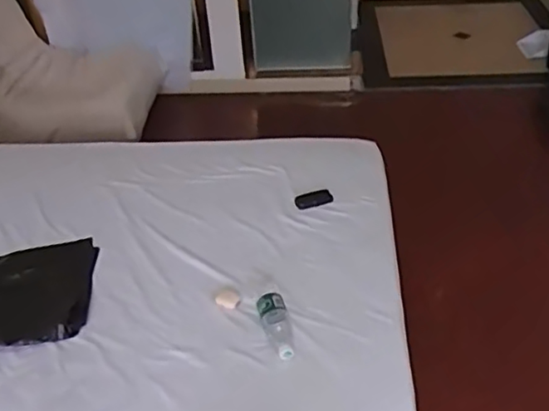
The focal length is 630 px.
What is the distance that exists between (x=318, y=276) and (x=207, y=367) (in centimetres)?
40.2

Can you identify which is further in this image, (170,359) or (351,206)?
(351,206)

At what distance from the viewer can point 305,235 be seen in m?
1.779

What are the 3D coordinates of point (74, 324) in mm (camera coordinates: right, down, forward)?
(-483, 288, 1529)

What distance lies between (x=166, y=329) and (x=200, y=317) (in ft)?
0.276

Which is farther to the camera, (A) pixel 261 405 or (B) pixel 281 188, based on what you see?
(B) pixel 281 188

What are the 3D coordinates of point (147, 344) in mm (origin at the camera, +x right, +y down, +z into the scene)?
(-294, 325, 1463)

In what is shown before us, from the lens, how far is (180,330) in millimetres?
1489

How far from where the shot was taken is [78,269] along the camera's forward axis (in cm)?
172.9

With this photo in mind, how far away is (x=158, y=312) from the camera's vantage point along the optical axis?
1.540 meters

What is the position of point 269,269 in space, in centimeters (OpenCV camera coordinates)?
(-1.2, 17.4, 169.5)

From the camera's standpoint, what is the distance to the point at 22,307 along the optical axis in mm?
1635

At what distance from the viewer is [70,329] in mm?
1519

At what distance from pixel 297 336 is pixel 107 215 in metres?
0.855

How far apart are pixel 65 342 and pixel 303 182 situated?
0.822 meters

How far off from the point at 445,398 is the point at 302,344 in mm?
516

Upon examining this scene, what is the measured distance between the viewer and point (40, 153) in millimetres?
2382

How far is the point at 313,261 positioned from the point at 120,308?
52.0 cm

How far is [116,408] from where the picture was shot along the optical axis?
1329 mm

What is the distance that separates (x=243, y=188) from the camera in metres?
1.956

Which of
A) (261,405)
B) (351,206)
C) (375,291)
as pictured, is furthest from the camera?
(351,206)

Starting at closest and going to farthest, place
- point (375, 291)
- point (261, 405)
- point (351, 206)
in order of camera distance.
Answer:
point (261, 405)
point (375, 291)
point (351, 206)
